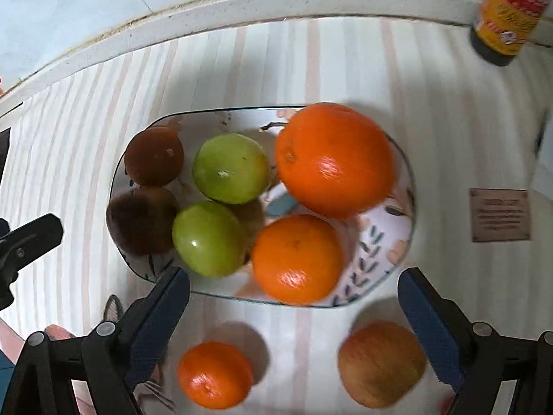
Input: Does the reddish apple near x=381, y=364 sit sideways between the smaller orange near x=297, y=259 and the image's right edge?
Output: yes
Input: If the image is given a quarter turn clockwise, would the reddish apple near x=381, y=364 end up above or below the smaller orange near x=297, y=259?
Output: below
